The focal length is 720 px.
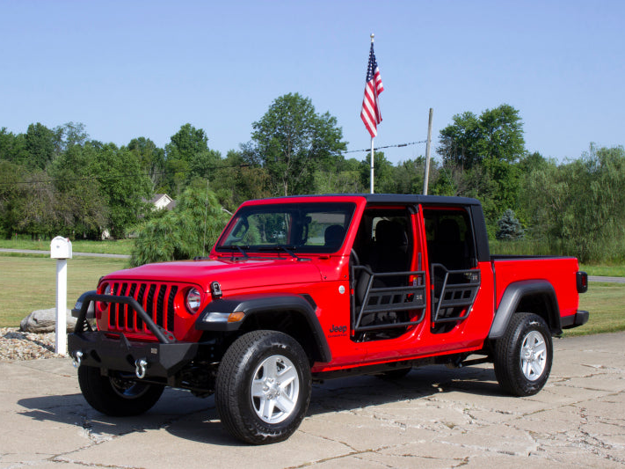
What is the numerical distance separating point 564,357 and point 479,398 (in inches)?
121

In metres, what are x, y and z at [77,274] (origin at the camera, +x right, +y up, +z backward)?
(-9.10, -1.57, -27.58)

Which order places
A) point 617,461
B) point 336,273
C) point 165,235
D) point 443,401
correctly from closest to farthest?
1. point 617,461
2. point 336,273
3. point 443,401
4. point 165,235

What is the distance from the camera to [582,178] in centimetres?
4791

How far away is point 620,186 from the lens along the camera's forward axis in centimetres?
4692

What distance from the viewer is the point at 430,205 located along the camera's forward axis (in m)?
6.99

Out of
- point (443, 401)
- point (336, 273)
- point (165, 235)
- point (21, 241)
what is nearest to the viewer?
point (336, 273)

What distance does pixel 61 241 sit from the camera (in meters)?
9.35

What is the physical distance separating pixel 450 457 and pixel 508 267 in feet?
9.30

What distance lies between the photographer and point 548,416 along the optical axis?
6342 mm

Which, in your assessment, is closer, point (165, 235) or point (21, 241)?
point (165, 235)

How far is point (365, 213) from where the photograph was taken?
676cm

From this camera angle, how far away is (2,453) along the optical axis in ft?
16.4

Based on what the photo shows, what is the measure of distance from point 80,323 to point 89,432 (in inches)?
34.4

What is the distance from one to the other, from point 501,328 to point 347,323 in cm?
196

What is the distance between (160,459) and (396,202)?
10.2 ft

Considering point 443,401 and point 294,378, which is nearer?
point 294,378

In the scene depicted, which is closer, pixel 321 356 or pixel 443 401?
pixel 321 356

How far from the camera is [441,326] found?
6892 mm

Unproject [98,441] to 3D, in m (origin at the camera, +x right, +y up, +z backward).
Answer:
(-1.63, -1.57, -5.40)

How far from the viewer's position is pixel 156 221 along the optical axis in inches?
808

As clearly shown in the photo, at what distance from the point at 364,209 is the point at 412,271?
742mm

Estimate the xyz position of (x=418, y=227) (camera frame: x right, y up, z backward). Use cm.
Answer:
(100, 7, -675)
